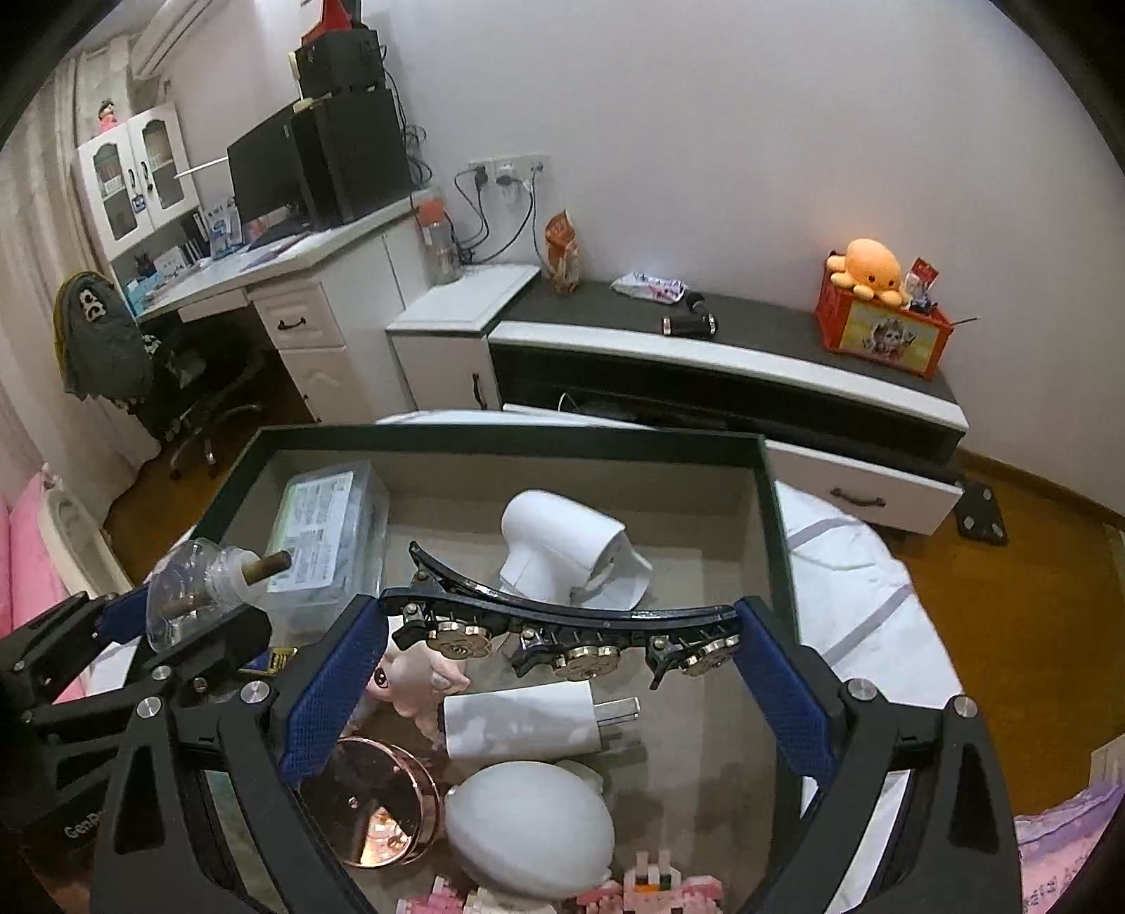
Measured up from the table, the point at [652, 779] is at 0 cm.
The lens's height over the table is 18 cm.
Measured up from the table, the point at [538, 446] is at 4 cm.
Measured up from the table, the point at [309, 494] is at 3 cm.
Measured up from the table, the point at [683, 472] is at 3 cm.
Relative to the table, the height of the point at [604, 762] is 0 cm.
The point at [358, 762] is 5 cm above the table.
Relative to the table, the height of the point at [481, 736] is 4 cm.
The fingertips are 6 cm off the table.
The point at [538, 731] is 4 cm above the table.
